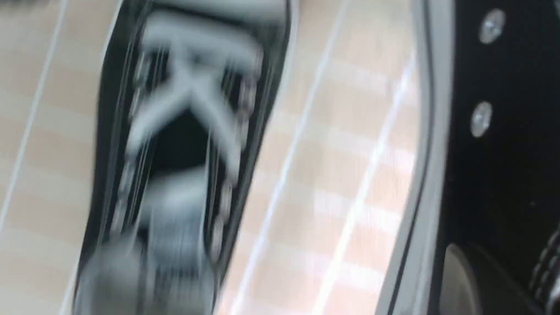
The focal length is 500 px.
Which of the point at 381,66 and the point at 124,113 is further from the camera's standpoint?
the point at 381,66

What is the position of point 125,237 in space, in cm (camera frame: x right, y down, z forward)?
(-6.7, 3.5, 21.8)

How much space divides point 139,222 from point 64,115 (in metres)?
0.104

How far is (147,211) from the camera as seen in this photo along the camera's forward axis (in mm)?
216

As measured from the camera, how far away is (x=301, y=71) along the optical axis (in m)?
0.285

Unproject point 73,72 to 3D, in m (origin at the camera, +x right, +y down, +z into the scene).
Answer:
(-0.115, -0.047, 0.280)

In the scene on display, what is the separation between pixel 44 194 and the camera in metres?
0.289

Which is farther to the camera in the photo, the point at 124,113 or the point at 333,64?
the point at 333,64

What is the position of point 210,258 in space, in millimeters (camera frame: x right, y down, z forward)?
(-30, 44, 217)

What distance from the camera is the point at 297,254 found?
0.980 feet

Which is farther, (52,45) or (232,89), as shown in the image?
(52,45)

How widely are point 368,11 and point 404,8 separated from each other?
20 millimetres

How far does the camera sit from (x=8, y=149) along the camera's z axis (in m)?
0.285

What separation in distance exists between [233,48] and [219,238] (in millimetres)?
85

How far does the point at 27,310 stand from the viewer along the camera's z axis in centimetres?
29.8

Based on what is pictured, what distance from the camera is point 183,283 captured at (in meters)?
0.221

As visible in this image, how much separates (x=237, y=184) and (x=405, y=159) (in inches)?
4.62

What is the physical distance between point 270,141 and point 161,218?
94 millimetres

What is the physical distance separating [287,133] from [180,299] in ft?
0.370

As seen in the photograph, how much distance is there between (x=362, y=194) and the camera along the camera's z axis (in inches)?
11.62

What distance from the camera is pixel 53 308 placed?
298mm
